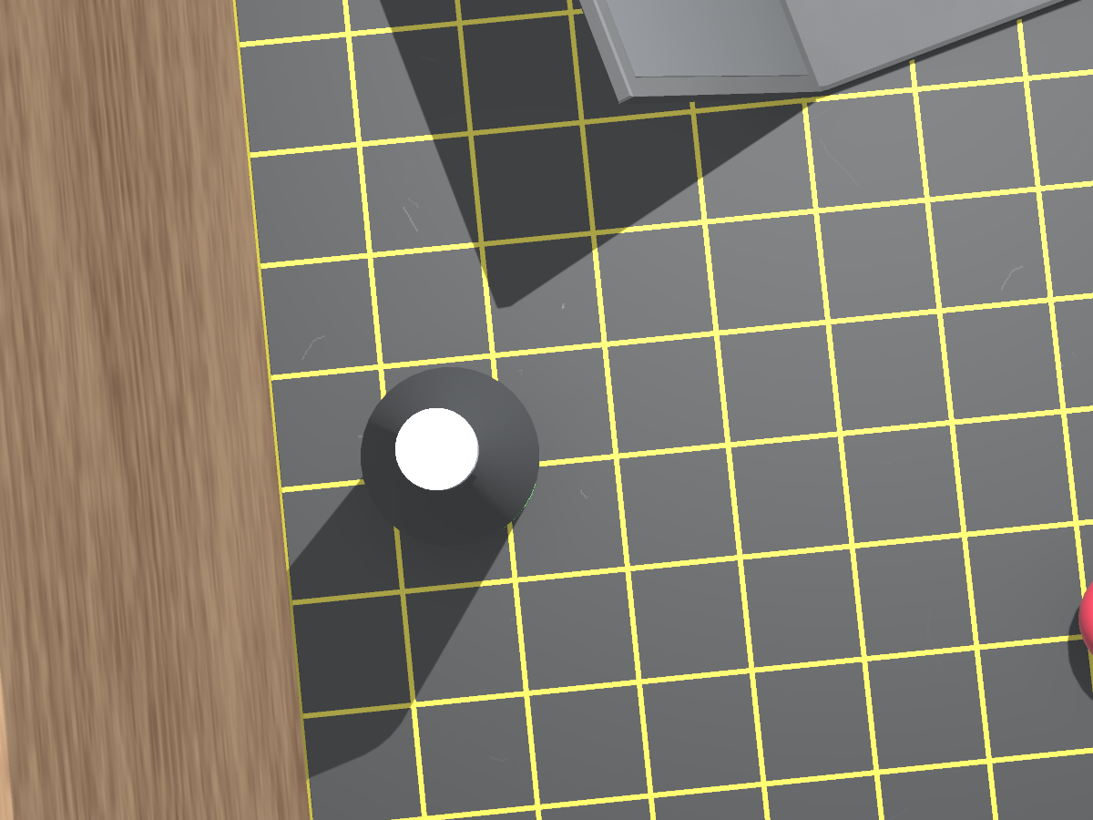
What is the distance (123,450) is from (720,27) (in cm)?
106.9

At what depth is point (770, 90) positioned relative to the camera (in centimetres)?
95.3

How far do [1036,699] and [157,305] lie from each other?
42.79 inches

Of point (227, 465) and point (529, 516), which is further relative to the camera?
point (227, 465)

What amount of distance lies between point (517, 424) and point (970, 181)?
337 mm

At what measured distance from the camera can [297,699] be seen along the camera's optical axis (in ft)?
6.05

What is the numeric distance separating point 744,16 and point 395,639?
1.184 feet

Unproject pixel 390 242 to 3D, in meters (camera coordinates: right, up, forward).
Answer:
(-0.082, 0.087, 1.016)

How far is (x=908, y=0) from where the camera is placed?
101.2cm

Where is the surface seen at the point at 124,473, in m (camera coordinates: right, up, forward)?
(-0.402, -0.060, 1.852)

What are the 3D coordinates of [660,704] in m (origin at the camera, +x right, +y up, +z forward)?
(0.059, -0.152, 1.006)

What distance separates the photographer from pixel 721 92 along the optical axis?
2.965 ft

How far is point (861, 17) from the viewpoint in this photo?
1011 millimetres

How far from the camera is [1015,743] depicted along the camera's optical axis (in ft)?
3.30

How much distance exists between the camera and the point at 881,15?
101.1 cm

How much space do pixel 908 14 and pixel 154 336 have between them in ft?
3.37

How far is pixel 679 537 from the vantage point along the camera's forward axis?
1010 mm

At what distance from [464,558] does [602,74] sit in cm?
26.3

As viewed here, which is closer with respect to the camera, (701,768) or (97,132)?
(701,768)

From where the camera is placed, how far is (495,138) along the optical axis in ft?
3.34

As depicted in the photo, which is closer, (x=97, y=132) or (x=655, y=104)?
(x=655, y=104)
